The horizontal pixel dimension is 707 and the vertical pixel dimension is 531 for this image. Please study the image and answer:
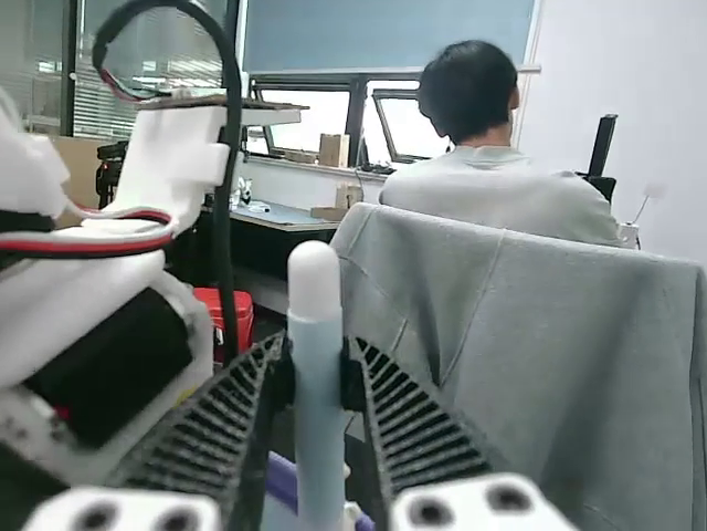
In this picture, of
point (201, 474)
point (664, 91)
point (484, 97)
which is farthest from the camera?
point (664, 91)

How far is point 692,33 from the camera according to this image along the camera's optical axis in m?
1.114

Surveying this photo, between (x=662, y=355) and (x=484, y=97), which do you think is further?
(x=484, y=97)

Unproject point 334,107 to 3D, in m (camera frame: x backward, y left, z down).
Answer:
(-1.462, 0.037, -0.437)

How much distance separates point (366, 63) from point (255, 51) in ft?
1.389

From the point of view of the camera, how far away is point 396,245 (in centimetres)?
58.9

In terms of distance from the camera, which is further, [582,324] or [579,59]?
[579,59]

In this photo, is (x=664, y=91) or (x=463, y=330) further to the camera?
(x=664, y=91)

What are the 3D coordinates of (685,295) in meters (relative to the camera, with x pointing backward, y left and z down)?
(-0.489, -0.329, 0.037)

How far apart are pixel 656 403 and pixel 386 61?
118.8cm

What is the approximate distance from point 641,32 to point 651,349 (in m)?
0.985

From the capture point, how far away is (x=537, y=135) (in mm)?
1314

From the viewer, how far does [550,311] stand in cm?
53.1

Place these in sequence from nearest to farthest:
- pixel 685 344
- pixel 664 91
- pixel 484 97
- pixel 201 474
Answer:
pixel 201 474
pixel 685 344
pixel 484 97
pixel 664 91

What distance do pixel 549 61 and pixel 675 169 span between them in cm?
40.2

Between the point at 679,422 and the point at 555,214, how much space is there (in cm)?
27.0

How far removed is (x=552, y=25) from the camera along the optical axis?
4.168ft

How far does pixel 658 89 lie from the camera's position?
1.162 m

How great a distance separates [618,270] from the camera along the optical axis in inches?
19.95

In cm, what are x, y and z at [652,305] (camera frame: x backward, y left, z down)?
(-50.1, -30.4, 4.7)

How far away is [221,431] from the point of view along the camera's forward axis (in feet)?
0.298

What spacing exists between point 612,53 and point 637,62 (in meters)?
0.062

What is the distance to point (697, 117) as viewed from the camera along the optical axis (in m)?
1.128
